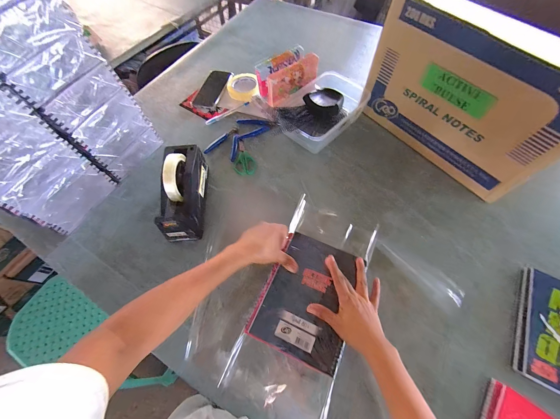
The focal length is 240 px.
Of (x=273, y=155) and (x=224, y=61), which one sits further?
(x=224, y=61)

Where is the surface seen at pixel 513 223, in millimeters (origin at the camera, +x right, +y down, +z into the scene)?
(513, 32, 519)

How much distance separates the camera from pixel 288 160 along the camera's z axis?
0.621m

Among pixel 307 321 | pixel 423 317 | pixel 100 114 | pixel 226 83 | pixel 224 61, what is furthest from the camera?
pixel 224 61

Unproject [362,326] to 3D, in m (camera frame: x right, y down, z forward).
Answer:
(0.126, 0.179, 0.360)

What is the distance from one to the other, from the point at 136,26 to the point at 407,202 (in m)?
1.627

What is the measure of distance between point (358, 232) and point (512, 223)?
338mm

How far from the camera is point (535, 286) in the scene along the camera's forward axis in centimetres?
45.2

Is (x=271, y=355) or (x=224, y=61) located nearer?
(x=271, y=355)

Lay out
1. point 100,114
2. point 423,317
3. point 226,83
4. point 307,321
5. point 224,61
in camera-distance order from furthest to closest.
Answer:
point 224,61, point 226,83, point 100,114, point 423,317, point 307,321

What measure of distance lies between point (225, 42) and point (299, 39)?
0.294 m

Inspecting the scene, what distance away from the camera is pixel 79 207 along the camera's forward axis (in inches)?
21.97

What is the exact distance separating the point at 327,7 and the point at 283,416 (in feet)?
8.780

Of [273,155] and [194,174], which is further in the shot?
[273,155]

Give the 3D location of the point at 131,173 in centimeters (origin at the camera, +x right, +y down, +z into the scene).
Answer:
(-39.8, -9.7, 63.7)

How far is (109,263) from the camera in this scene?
1.730ft

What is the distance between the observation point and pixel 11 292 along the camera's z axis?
1.053 metres

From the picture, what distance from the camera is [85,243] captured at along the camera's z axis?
1.750ft

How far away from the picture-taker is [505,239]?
0.503 meters

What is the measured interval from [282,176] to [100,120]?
0.418m

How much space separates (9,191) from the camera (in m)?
0.430

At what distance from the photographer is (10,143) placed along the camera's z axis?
402mm

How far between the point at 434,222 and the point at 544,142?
218mm
